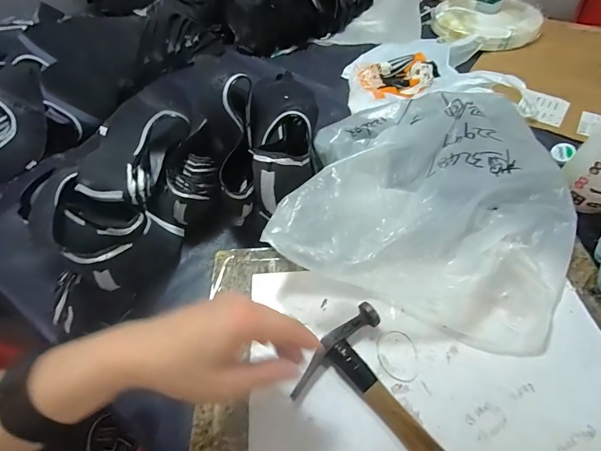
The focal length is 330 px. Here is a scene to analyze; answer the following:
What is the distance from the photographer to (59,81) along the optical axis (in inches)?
22.99

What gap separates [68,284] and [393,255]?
377 millimetres

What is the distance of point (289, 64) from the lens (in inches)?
30.01

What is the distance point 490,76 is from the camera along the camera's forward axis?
57.2cm

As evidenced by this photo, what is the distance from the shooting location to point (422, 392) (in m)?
0.343

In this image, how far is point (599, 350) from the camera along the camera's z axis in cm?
35.9

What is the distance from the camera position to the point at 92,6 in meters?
0.897

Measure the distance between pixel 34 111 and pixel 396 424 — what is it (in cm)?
72.4

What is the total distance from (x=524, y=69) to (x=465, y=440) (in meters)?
0.768

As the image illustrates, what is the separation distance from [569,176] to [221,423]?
540 mm

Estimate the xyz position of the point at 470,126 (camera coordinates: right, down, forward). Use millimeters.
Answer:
(231, -135, 442)

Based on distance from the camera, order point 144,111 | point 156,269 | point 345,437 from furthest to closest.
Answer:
point 144,111 > point 156,269 > point 345,437

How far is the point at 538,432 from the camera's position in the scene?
0.322m

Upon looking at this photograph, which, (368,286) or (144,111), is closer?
(368,286)

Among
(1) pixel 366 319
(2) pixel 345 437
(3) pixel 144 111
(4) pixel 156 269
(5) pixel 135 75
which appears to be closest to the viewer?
(2) pixel 345 437

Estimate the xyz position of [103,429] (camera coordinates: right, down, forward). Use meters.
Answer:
(-0.486, 0.501, 0.817)

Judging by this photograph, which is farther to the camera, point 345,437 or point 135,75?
point 135,75

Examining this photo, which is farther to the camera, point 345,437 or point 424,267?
point 424,267

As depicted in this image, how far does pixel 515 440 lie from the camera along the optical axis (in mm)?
319

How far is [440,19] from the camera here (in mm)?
781

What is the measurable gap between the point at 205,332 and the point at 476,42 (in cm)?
81.9

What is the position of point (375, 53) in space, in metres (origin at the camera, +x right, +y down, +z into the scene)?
(0.166, -0.381, 0.713)

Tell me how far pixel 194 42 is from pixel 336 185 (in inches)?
23.14
